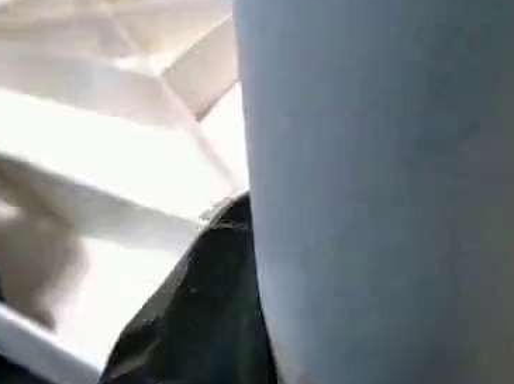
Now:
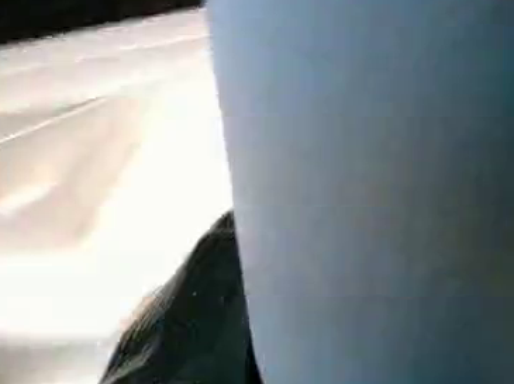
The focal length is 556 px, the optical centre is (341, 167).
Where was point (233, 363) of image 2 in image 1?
on the gripper
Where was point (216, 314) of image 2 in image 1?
on the gripper
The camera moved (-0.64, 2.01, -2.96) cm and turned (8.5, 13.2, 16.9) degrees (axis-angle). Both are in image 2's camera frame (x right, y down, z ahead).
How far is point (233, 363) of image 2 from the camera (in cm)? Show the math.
Same point in image 1: it moves with the camera, so can't triangulate
Estimated depth: about 7.1 cm
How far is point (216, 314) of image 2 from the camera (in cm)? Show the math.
Same point in image 1: it moves with the camera, so can't triangulate
Estimated depth: about 7.6 cm
